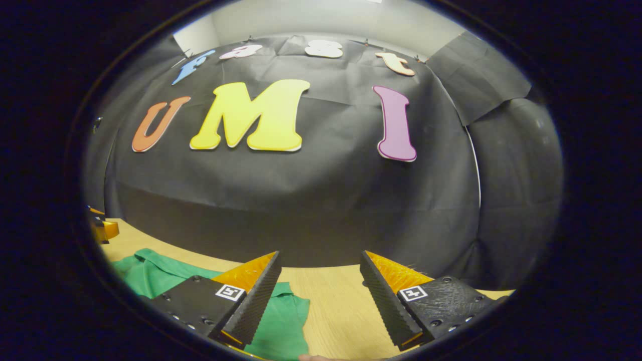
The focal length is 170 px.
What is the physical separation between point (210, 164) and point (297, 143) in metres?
0.242

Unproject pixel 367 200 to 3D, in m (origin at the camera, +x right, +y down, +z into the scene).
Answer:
(0.123, 0.047, 0.417)

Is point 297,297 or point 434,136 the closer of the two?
point 297,297

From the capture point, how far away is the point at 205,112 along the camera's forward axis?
1.230 ft

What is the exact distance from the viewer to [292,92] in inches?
17.12

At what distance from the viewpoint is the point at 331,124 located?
0.422 metres

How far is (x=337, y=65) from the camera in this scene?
1.685 ft

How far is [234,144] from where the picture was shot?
0.370m

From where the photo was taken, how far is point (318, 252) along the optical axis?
0.401 m

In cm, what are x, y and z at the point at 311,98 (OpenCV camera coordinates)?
(-3.4, -30.8, 43.8)

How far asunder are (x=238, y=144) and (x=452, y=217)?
0.736m

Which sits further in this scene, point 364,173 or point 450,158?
point 450,158

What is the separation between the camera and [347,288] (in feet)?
0.961

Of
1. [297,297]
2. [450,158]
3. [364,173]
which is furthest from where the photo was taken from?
[450,158]

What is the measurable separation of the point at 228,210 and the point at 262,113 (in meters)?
0.317

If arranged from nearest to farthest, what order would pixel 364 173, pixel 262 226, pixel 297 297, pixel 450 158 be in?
pixel 297 297 → pixel 262 226 → pixel 364 173 → pixel 450 158

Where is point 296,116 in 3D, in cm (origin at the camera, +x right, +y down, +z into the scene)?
(-7.2, -22.2, 41.5)

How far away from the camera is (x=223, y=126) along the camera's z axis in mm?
376

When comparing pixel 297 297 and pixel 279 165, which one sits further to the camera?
pixel 279 165

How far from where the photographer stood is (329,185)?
0.395 metres

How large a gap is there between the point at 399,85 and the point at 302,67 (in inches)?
16.58

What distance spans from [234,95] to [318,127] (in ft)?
1.074

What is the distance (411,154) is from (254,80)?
0.612m
